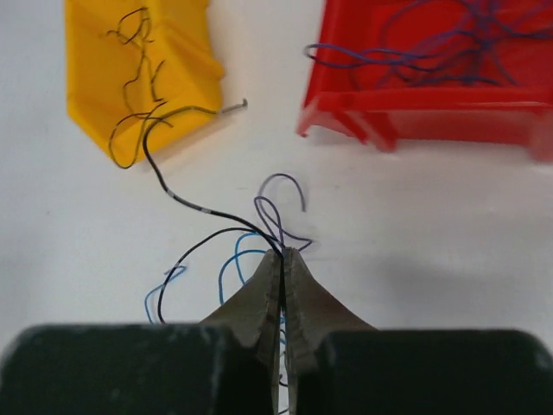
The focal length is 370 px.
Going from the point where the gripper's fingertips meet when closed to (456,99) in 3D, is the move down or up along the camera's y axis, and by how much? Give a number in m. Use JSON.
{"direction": "up", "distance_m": 0.066}

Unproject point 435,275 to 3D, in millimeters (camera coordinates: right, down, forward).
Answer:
(96, 41, 223)

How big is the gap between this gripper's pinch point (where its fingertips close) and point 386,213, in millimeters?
120

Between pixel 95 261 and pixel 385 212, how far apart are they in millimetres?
312

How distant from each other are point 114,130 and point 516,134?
1.028 feet

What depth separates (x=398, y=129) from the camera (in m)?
0.226

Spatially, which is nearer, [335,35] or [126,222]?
[335,35]

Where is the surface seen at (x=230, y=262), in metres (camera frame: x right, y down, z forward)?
(-0.038, 0.045, 0.306)

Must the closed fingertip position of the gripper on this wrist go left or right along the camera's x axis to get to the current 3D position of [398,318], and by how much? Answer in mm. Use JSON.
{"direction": "right", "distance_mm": 73}

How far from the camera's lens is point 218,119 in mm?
342

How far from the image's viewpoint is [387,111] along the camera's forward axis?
0.181 meters

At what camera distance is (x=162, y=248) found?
1.152 ft

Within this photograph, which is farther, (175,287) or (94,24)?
(94,24)

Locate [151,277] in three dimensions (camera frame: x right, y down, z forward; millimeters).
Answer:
(-117, 65, 352)

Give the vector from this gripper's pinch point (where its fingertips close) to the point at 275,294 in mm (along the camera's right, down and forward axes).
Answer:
(-3, 3, -53)

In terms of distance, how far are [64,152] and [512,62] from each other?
1.582 feet

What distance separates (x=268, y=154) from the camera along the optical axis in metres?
0.305

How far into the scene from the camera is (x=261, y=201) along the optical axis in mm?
301

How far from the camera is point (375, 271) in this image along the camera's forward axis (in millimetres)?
242

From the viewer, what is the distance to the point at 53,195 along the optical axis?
0.471 metres

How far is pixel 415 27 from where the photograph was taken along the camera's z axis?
0.254 m

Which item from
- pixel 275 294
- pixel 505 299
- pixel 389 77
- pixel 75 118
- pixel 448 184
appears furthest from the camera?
pixel 75 118

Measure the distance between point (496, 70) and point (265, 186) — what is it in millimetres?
175

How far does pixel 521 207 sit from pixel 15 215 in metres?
0.583

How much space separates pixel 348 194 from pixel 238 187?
99 mm

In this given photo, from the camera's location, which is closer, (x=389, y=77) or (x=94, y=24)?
(x=389, y=77)

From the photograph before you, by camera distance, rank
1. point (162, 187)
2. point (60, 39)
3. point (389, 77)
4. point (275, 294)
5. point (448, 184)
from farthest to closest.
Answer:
1. point (60, 39)
2. point (162, 187)
3. point (389, 77)
4. point (448, 184)
5. point (275, 294)
